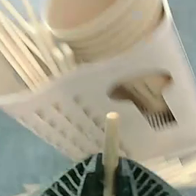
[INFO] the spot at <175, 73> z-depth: 9.2 inches.
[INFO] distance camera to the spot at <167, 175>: 12.2 inches.
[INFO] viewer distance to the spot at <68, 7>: 9.5 inches.
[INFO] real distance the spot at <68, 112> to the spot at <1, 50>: 3.2 inches.
